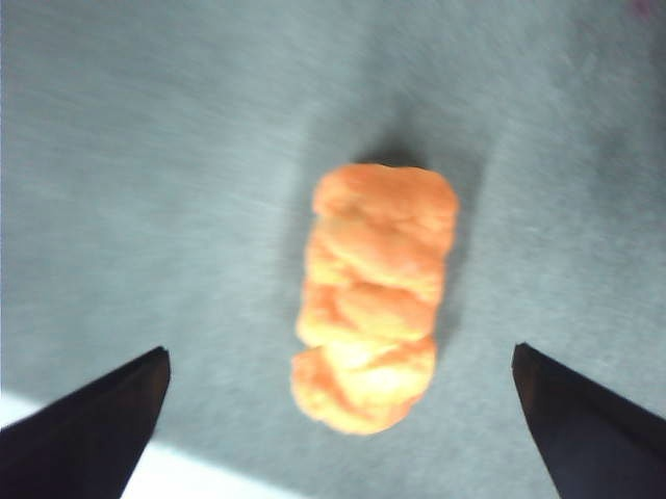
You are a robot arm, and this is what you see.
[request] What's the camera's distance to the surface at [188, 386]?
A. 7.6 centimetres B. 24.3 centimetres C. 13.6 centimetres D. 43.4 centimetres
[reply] B.
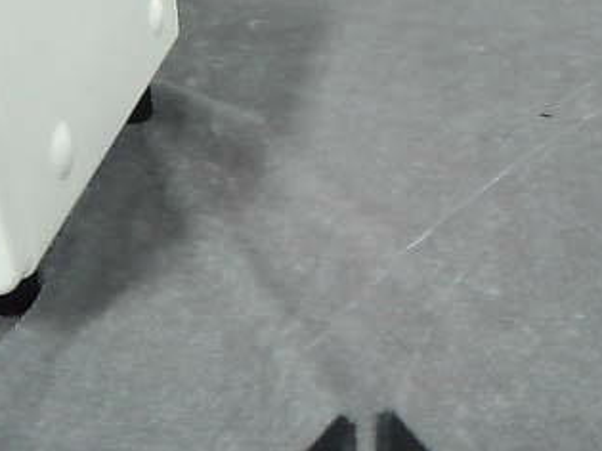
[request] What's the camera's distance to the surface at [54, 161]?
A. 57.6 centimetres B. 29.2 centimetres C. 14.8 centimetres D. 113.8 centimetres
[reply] B.
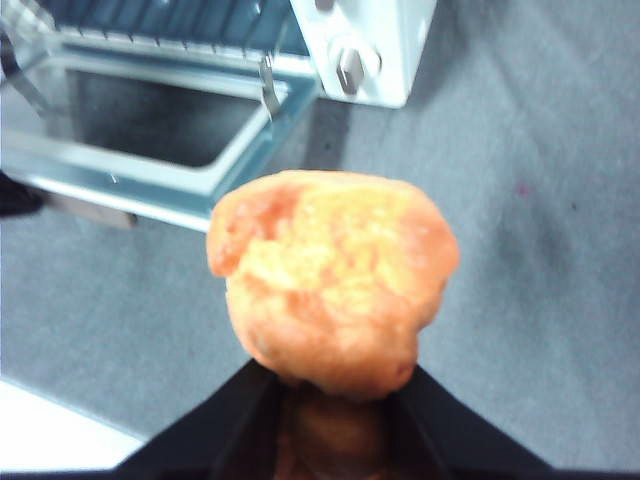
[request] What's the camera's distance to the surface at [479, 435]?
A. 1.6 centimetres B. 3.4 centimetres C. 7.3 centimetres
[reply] C.
